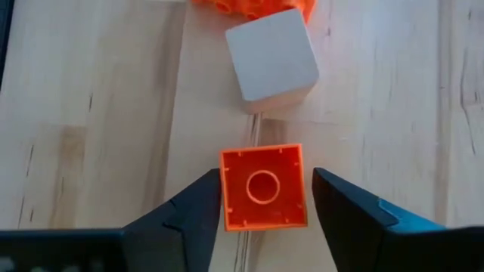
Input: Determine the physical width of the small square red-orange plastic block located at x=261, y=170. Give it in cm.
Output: 3.1
